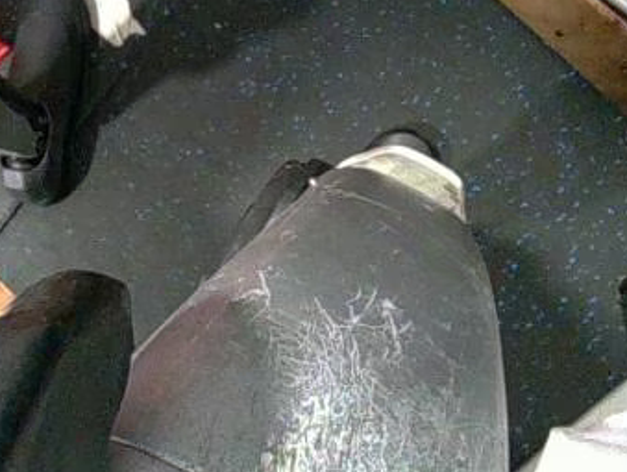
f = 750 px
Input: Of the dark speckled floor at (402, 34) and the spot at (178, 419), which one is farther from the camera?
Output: the dark speckled floor at (402, 34)
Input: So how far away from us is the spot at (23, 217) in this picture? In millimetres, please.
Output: 683 mm
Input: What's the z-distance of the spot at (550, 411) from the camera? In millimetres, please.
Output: 646 mm
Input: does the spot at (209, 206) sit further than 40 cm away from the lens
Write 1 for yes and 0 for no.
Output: 1
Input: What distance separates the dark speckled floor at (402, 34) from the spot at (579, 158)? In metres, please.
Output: 0.169 m
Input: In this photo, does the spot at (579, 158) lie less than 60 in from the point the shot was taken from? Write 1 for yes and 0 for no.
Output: 1
